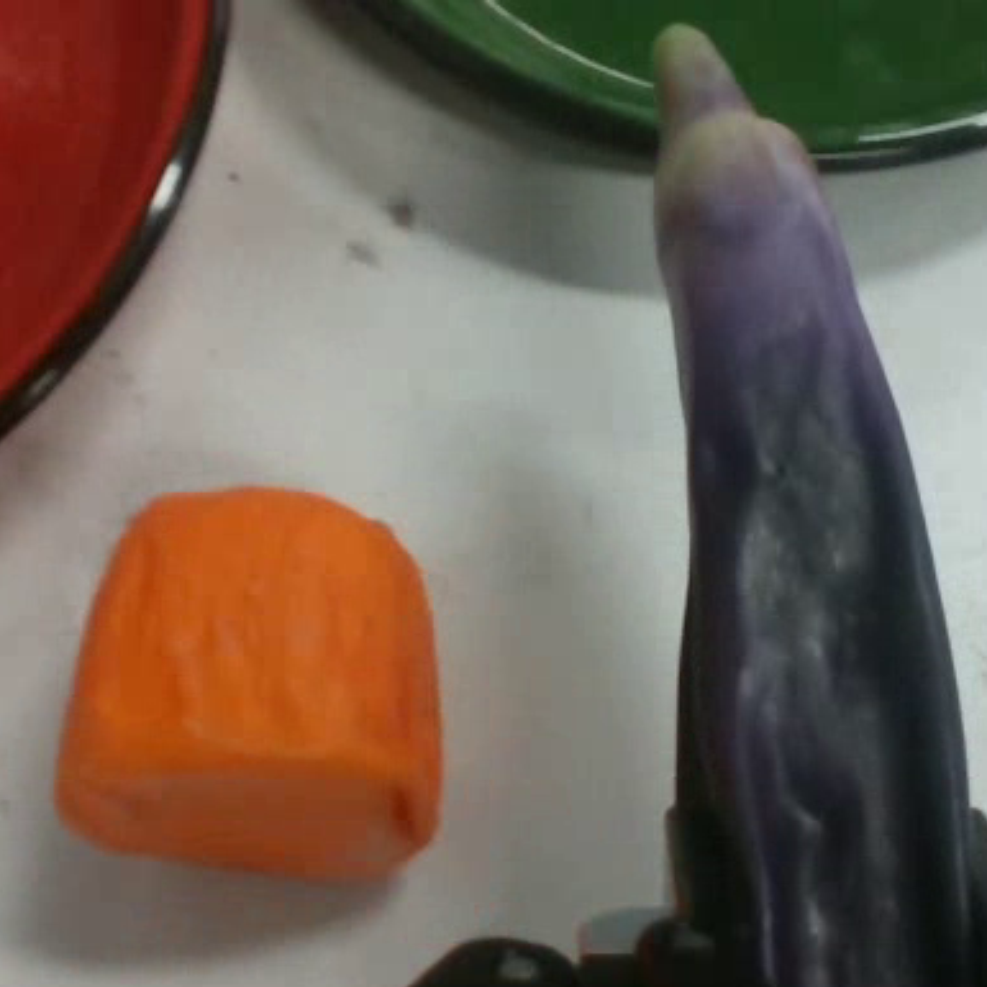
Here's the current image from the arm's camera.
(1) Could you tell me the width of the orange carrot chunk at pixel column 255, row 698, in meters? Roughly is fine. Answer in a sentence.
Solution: The physical width of the orange carrot chunk at pixel column 255, row 698 comes out to 0.05 meters.
